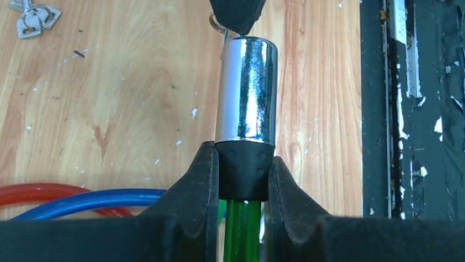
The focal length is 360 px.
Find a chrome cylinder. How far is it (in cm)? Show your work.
Location: (250, 55)
Edge pixels: (244, 140), (249, 37)
Span in the image = sqrt((249 - 244)^2 + (140 - 37)^2) = 103 px
Physical span: about 3.7 cm
Depth = focal length * physical span / span in the image = 360 * 3.7 / 103 = 12.9 cm
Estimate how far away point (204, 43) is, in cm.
29.8
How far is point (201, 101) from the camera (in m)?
0.28
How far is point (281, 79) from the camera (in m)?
0.30
